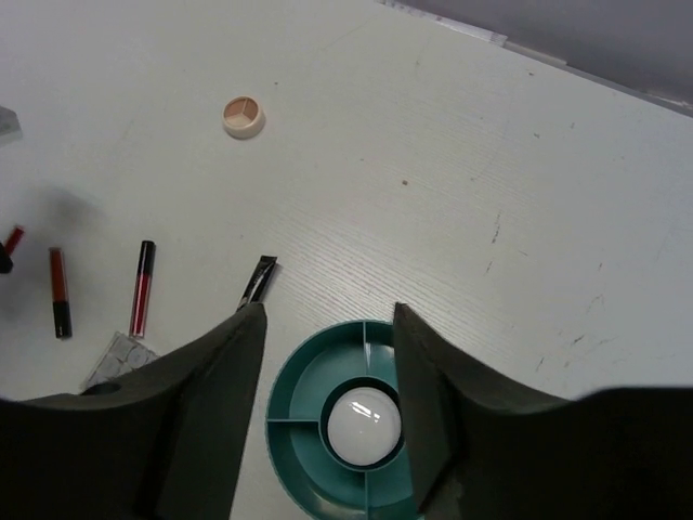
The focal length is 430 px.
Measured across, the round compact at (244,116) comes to 5.0 centimeters.
